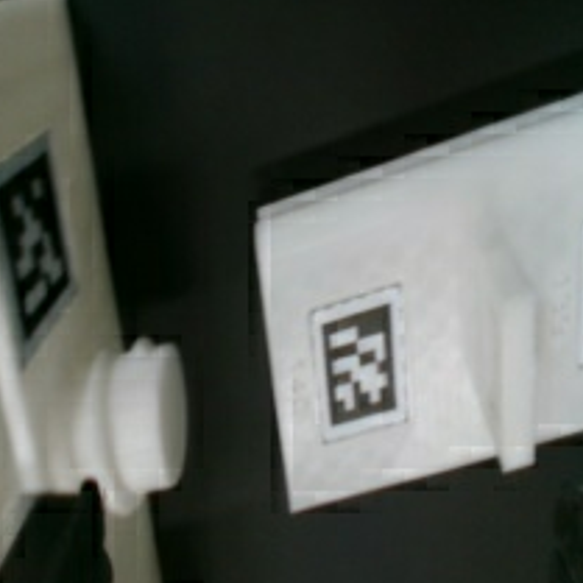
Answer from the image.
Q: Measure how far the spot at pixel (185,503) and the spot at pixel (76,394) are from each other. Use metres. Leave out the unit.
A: 0.059
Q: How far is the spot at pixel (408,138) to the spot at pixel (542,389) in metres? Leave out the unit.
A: 0.058
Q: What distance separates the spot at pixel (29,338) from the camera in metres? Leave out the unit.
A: 0.099
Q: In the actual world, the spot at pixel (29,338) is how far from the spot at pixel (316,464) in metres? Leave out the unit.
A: 0.081
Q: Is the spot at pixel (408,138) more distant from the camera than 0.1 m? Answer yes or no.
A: Yes
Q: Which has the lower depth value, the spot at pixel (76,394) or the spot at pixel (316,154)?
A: spot at pixel (76,394)
